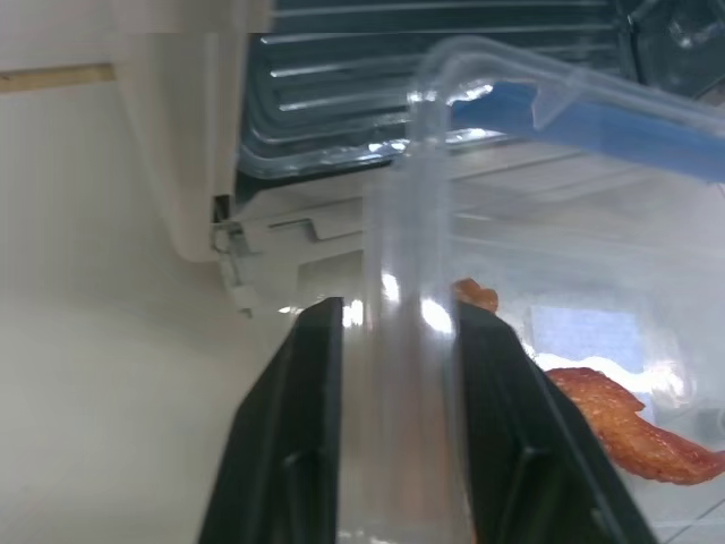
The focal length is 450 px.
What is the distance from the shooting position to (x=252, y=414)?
6.6 centimetres

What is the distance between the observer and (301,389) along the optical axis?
67mm

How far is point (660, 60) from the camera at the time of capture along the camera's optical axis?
210mm

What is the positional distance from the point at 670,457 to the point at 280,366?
0.503 feet

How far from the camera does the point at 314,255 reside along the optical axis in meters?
0.156

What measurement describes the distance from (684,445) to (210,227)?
185 millimetres

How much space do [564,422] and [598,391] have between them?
11.3 cm

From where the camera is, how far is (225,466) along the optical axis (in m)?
0.061

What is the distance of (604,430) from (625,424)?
10 millimetres

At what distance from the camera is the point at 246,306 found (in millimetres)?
154

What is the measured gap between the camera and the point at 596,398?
0.156 metres

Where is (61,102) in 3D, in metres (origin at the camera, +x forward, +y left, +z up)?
(0.167, 0.114, 0.065)

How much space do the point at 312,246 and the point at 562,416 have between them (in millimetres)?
107

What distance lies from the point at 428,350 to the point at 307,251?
8.6 centimetres

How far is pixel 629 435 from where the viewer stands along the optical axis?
15.4 cm

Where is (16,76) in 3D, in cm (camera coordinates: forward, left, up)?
(16.7, 13.1, 7.5)

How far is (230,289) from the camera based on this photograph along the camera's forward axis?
15.4cm

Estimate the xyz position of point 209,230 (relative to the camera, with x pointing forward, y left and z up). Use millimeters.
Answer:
(148, 51, 14)
